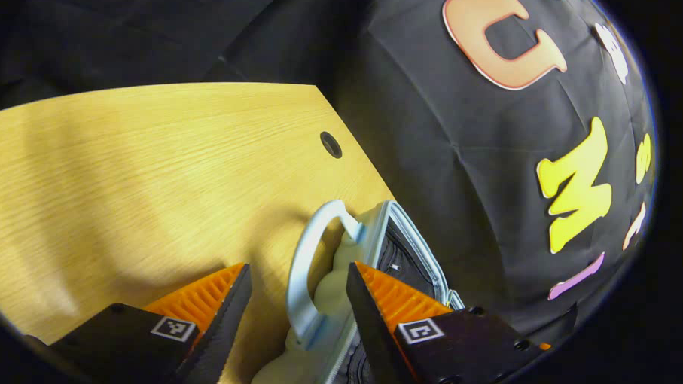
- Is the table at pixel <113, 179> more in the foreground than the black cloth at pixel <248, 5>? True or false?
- True.
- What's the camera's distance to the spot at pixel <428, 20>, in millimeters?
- It's about 333 millimeters away.
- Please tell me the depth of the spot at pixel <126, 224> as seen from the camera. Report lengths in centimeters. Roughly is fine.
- I'd say 9 centimeters.
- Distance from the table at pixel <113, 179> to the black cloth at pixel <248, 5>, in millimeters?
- Around 460 millimeters, point to point.
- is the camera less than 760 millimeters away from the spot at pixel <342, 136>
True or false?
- True.
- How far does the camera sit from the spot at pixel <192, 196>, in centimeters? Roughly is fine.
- Close to 14 centimeters.
